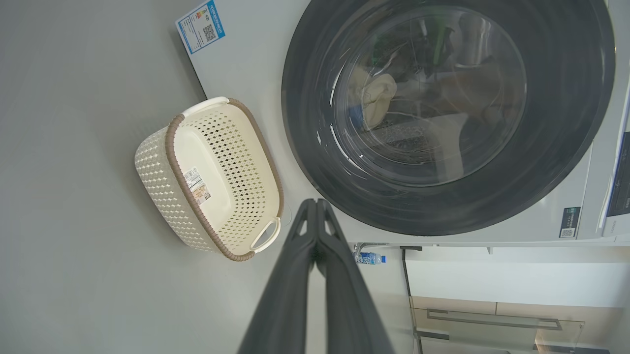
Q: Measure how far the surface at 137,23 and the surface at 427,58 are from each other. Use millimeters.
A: Around 572 millimeters.
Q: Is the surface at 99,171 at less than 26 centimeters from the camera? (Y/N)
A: N
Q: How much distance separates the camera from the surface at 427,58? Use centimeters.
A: Depth: 41.0 centimeters.
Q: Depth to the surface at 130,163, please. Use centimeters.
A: Estimated at 41.9 centimeters.
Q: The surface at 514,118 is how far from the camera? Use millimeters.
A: Approximately 361 millimeters.
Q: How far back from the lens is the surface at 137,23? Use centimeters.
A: Somewhere near 46.8 centimeters.
